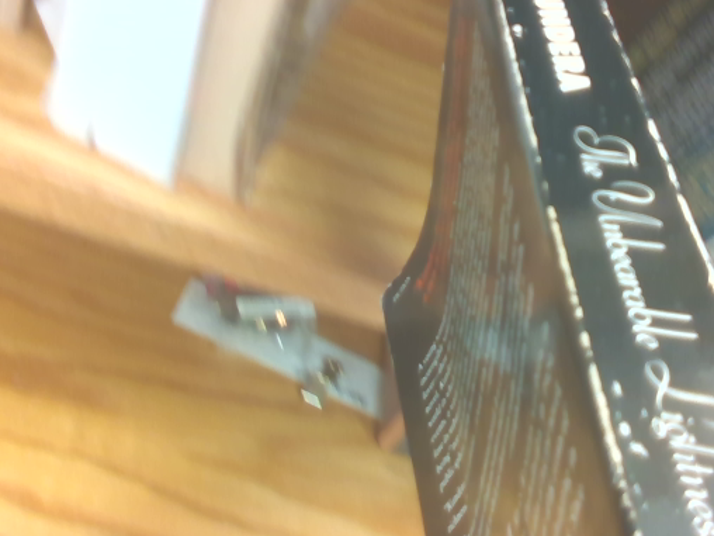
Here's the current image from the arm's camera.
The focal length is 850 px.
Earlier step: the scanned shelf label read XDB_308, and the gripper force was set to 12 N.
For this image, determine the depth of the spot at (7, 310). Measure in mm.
559 millimeters
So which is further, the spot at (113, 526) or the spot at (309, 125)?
The spot at (113, 526)
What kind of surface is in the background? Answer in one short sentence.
It is a light brown wooden surface with visible grain.
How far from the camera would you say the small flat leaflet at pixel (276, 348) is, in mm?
610 millimeters
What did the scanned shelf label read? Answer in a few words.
It read XDB_308
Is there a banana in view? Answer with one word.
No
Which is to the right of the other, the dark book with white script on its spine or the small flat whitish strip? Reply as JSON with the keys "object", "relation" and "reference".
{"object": "dark book", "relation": "to the right of", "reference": "small flat whitish strip"}
